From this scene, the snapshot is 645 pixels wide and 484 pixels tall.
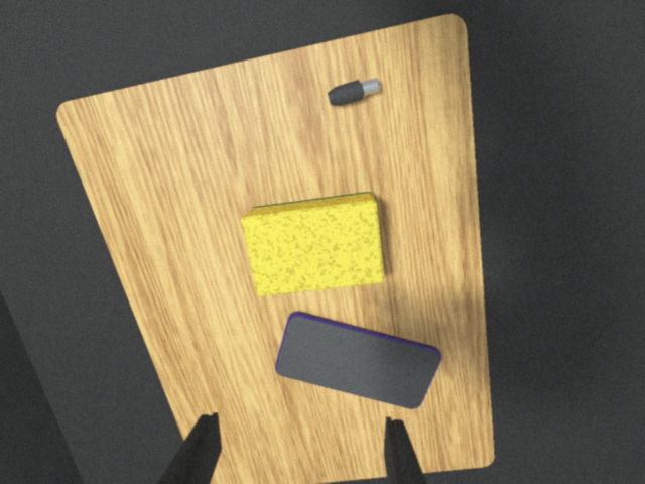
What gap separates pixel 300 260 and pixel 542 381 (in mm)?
272

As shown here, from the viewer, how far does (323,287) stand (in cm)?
28.6

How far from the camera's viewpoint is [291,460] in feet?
1.301

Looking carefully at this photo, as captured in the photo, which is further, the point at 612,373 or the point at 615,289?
the point at 612,373

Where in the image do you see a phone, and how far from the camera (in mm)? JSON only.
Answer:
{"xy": [357, 360], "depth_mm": 343}

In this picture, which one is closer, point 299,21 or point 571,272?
point 299,21

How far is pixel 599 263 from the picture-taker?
31.3cm

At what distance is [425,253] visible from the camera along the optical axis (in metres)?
0.315

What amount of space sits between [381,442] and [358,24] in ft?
1.286

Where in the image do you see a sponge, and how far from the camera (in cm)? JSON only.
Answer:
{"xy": [314, 244], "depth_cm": 27.5}

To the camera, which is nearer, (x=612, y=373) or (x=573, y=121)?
(x=573, y=121)

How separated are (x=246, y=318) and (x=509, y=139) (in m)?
0.275

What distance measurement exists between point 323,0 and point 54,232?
30.3cm

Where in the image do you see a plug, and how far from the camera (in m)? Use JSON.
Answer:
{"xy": [353, 92], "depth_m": 0.264}

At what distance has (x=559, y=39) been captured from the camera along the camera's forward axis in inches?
10.31

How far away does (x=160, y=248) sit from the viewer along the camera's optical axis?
0.326m

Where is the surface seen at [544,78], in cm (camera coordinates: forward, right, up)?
(27.0, 16.7, 12.3)

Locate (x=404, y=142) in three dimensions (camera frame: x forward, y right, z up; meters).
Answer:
(0.287, 0.065, 0.079)

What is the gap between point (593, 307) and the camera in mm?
326

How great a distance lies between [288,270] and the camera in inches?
11.14
